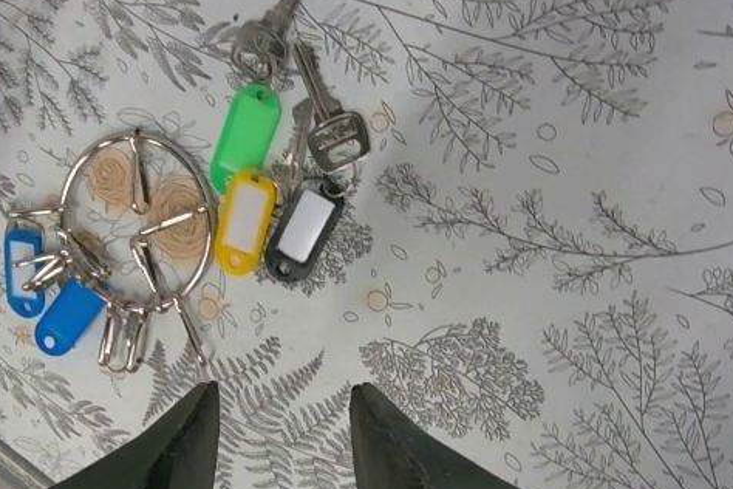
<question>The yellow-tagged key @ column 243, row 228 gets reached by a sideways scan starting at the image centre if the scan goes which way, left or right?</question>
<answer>Left</answer>
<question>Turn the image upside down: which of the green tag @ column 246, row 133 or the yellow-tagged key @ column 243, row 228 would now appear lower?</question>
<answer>The green tag</answer>
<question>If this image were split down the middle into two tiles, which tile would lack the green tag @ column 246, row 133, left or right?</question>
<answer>Right</answer>
